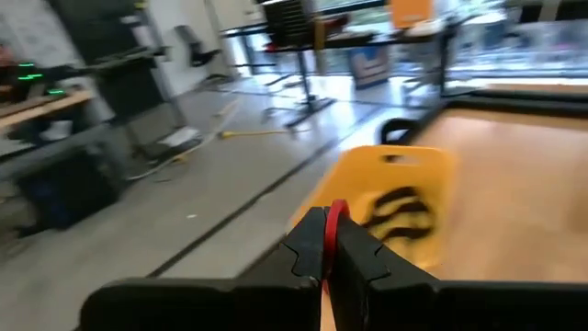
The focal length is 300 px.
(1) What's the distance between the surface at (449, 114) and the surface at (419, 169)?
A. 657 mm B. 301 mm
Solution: B. 301 mm
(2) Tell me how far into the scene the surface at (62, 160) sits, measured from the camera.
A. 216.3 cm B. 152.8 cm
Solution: A. 216.3 cm
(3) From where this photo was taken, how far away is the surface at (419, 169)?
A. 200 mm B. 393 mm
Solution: B. 393 mm
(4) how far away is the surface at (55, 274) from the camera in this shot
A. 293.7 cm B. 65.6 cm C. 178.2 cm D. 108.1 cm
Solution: C. 178.2 cm
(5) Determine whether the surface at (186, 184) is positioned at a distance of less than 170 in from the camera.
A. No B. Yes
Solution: B. Yes
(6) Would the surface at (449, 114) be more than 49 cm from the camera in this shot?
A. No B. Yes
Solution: B. Yes
